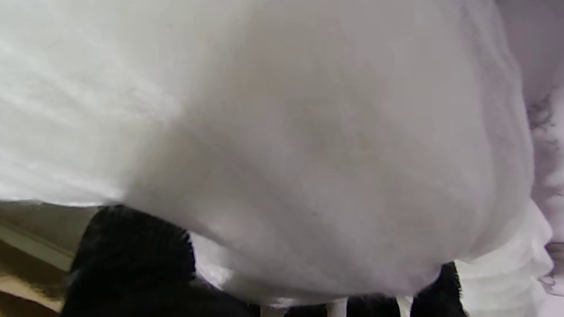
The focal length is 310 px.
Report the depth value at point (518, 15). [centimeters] I'd estimate 9.7 cm.
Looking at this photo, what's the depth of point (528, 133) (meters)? Approximately 0.112 m.
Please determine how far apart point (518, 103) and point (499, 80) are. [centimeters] It's about 1.6 cm.
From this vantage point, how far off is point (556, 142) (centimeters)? Point (556, 142) sits about 12.7 cm away.
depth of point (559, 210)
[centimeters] 15.7 cm or so.
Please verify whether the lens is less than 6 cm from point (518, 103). No.
